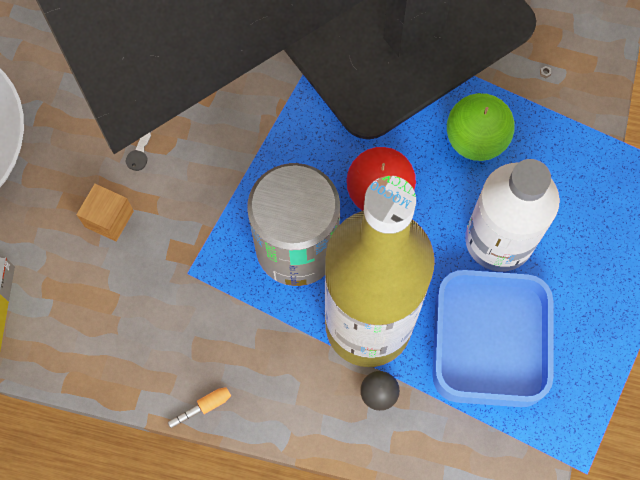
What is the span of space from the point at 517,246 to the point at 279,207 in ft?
0.65

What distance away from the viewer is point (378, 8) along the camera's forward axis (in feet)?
3.14

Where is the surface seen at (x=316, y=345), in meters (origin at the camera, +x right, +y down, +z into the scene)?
(-0.003, 0.092, 0.862)

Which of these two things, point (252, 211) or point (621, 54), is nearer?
point (252, 211)

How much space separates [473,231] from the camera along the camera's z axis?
33.46 inches

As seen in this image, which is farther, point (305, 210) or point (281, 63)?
point (281, 63)

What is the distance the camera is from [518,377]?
84.8 cm

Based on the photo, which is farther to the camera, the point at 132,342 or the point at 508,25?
the point at 508,25

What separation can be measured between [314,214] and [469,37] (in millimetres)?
281

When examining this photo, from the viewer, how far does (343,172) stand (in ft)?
3.00

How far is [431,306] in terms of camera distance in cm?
87.2

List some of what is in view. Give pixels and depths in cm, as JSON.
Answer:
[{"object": "bottle", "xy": [377, 276], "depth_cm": 65.1}, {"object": "can", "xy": [293, 222], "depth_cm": 78.1}]

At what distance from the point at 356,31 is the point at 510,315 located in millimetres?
308

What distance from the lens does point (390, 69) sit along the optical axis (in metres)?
0.94

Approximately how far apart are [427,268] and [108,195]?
33.0 centimetres

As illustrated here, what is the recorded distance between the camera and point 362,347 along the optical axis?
30.95 inches

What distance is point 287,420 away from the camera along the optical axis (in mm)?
841

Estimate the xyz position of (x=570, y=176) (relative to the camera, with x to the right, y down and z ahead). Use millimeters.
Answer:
(230, -58, 911)
